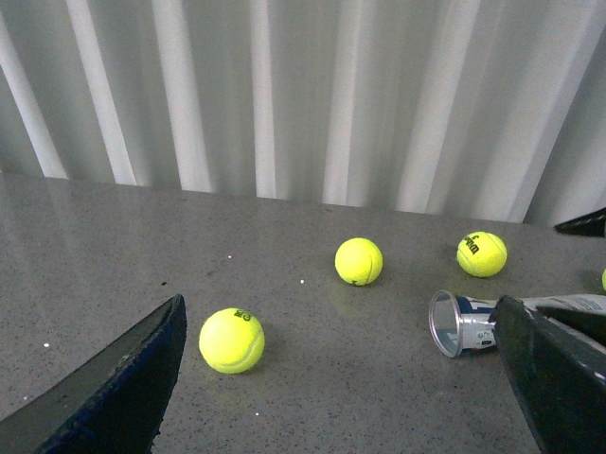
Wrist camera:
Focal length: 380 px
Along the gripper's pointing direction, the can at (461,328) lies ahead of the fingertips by 0.227 m.
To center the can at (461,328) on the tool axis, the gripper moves 0.166 m right and 0.229 m down.
